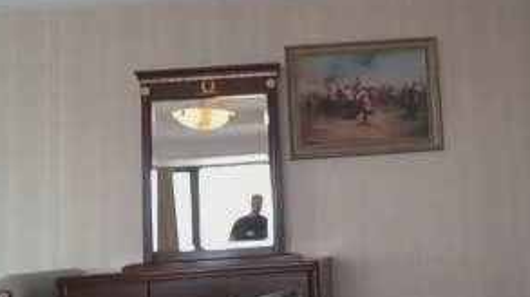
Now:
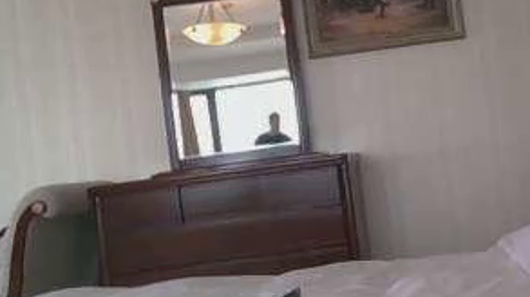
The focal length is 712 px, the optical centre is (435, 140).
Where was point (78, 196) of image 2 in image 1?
[46, 285]
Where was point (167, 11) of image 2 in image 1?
[155, 105]
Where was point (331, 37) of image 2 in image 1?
[314, 140]
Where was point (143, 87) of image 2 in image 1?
[124, 176]
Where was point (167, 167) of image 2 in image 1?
[139, 259]
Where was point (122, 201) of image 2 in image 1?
[89, 294]
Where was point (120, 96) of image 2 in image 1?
[100, 184]
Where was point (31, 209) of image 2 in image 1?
out of view
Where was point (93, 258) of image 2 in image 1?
out of view
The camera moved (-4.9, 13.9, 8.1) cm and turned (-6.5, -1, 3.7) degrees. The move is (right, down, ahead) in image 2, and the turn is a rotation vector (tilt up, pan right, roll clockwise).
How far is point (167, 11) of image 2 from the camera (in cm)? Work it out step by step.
Same point in image 1: (155, 105)
Lens distortion: small
With the camera's turn undone = (155, 105) rotated by (6.5, 1, -3.7) degrees = (162, 42)
Parallax in y = 42 − 11 = 31 px
Pixels from centre = 42 − 140 = -98 px
Depth = (focal length × move down − pixels from centre × move ahead) / parallax = (712 × 13.9 − (-98) × 8.1) / 31 = (9896.8 − (-793.8)) / 31 = 10690.6 / 31 = 344.9 cm
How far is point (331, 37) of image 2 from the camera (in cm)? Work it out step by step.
Same point in image 1: (314, 140)
Lens distortion: small
With the camera's turn undone = (314, 140) rotated by (6.5, 1, -3.7) degrees = (324, 67)
Parallax in y = 67 − 37 = 30 px
Pixels from centre = 67 − 140 = -73 px
Depth = (focal length × move down − pixels from centre × move ahead) / parallax = (712 × 13.9 − (-73) × 8.1) / 30 = (9896.8 − (-591.3)) / 30 = 10488.1 / 30 = 349.6 cm
